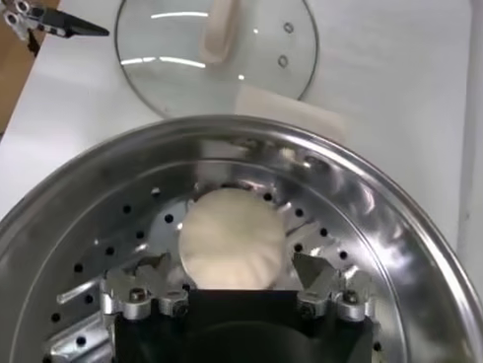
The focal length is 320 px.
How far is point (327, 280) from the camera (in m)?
0.166
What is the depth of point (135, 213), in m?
0.248
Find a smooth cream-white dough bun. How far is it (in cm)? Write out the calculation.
Pixel: (230, 240)
Opposite edges: (178, 239), (286, 239)
Apparent size = 286 − 178 = 108 px
Real size ≈ 7.6 cm
Distance from the camera = focal length × real size ÷ apparent size = 320 × 7.6 ÷ 108 = 22.5 cm
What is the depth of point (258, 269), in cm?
21.7
